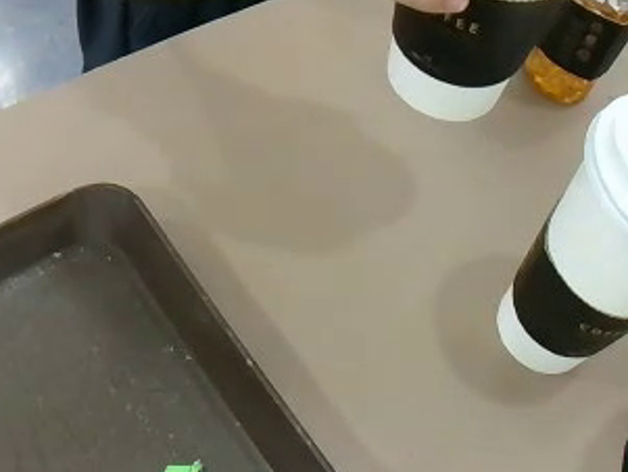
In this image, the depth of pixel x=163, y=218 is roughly 44 centimeters.
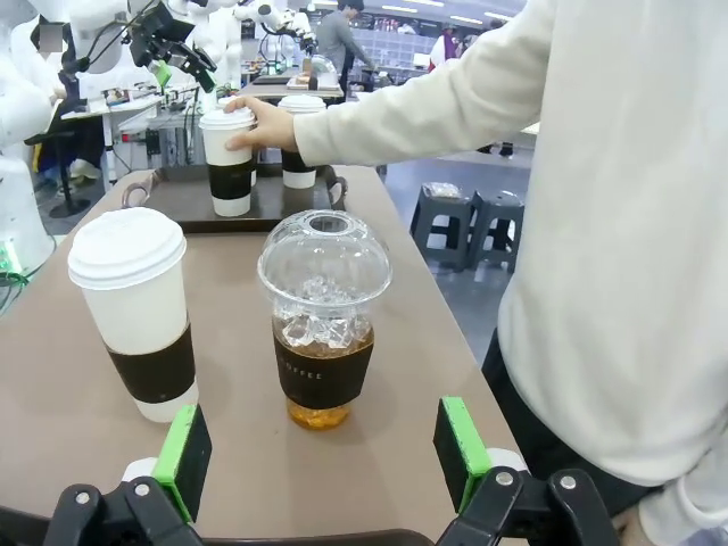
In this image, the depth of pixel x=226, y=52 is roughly 224 centimeters.
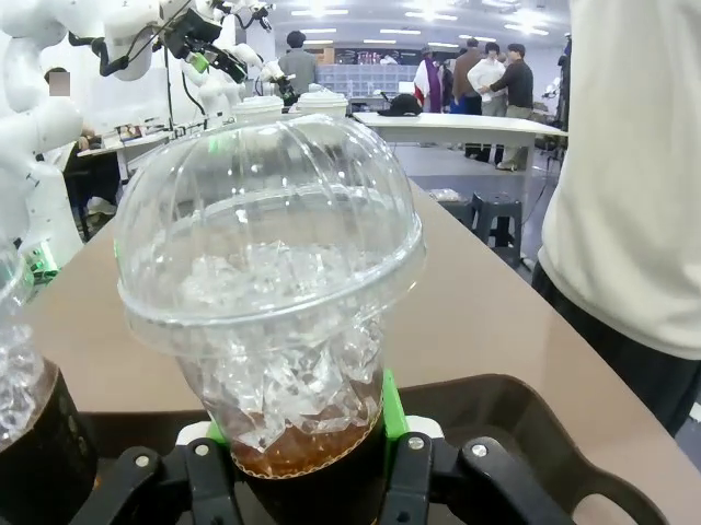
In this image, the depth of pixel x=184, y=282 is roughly 8 centimeters.
